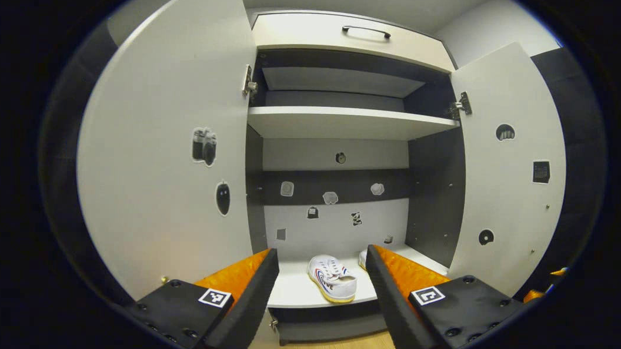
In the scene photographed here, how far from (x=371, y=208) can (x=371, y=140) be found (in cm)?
25.8

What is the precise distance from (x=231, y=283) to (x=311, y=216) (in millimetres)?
499

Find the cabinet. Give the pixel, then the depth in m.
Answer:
[350,44], 0.315 m

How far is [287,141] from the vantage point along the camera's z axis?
1.870ft

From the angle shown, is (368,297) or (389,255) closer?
(389,255)

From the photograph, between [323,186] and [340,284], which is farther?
[323,186]

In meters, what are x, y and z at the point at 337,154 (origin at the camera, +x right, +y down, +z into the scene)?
(0.084, -0.070, 0.585)

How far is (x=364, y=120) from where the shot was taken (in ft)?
1.212

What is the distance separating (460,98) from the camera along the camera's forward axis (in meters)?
0.326

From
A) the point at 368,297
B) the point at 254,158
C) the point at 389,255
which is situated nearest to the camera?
the point at 389,255

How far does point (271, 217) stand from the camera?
1.854ft

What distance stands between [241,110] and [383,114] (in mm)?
274

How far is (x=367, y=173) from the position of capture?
59.5 cm

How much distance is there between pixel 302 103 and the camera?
0.558 meters

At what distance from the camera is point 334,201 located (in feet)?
1.919

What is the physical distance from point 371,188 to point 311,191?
0.201m

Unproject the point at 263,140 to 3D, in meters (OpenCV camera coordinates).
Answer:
(-0.146, -0.117, 0.562)

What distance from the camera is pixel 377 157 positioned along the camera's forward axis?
1.962 feet
